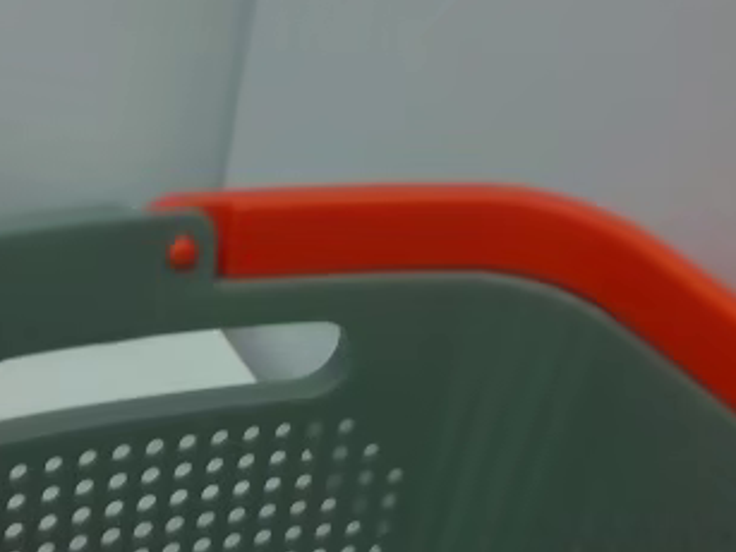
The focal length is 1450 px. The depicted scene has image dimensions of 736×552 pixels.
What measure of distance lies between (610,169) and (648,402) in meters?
0.113

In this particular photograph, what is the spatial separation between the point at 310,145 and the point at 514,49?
145mm

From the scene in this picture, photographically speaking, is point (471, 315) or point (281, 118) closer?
point (471, 315)

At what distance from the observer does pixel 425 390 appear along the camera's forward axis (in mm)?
459

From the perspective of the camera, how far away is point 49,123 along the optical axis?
688mm

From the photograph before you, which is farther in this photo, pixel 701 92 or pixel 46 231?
pixel 701 92

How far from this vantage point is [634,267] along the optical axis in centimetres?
43.4

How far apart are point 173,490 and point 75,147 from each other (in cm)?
31.0

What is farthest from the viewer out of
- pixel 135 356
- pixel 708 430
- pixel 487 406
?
pixel 135 356

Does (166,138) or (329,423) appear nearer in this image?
(329,423)

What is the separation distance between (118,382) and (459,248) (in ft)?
0.831

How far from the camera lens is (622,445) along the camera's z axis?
438 millimetres

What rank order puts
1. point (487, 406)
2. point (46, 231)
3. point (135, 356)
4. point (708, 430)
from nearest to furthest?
point (46, 231) < point (708, 430) < point (487, 406) < point (135, 356)

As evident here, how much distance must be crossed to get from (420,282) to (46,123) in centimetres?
31.1

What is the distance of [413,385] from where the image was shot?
17.96 inches

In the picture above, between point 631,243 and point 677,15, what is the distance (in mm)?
91

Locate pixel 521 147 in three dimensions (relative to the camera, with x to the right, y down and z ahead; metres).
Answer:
(0.057, -0.048, 0.553)

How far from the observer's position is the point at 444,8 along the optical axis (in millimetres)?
586

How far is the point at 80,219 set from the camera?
1.201 feet

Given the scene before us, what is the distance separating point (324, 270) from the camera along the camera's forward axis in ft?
1.377

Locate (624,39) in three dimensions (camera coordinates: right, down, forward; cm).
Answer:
(8.6, -7.9, 50.3)

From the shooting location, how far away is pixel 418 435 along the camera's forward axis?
1.540 feet

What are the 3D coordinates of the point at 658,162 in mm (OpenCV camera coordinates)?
(96, -38, 495)
